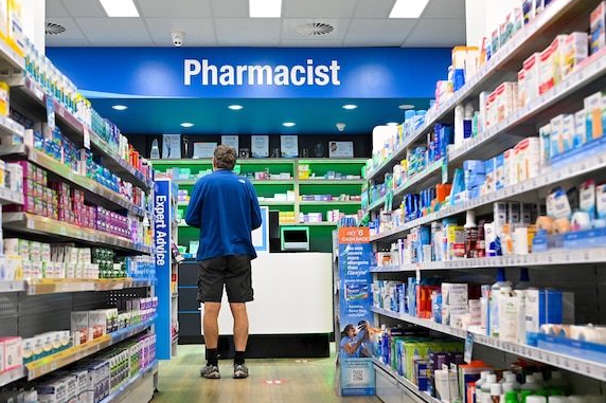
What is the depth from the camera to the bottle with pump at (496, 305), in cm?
289.1
